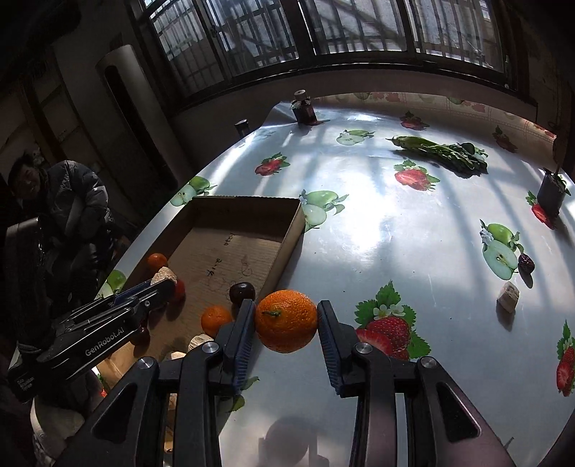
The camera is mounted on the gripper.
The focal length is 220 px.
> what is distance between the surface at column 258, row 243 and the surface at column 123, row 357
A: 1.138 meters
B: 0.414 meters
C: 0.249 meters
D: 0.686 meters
C
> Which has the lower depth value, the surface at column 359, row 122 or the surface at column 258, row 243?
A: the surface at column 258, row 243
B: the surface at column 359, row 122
A
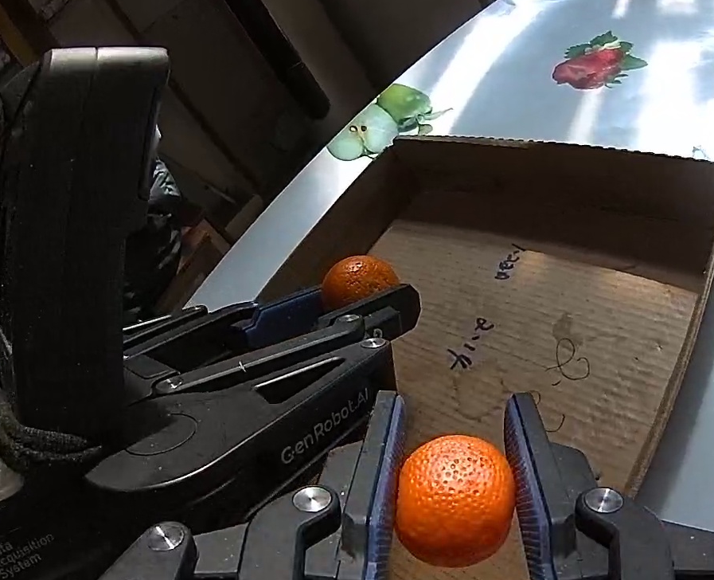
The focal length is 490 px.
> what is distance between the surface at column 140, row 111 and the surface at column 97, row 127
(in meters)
0.009 meters
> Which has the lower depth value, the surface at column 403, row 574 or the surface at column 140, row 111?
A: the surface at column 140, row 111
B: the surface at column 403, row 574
A
